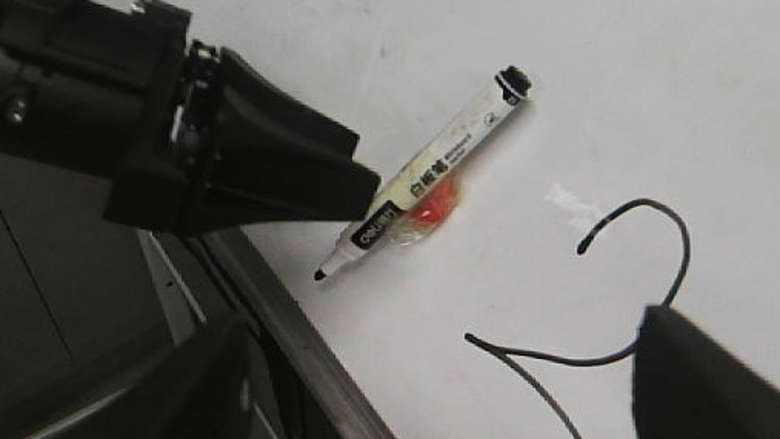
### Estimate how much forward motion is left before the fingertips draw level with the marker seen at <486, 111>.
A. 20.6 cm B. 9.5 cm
A. 20.6 cm

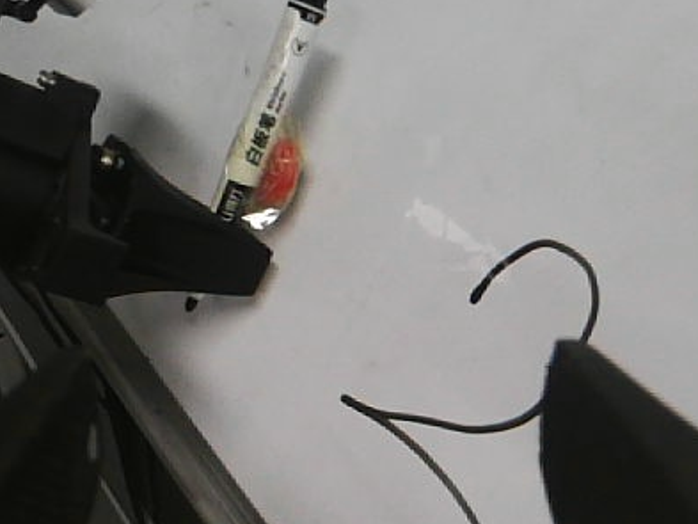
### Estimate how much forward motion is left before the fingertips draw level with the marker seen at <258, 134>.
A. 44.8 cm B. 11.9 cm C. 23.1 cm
C. 23.1 cm

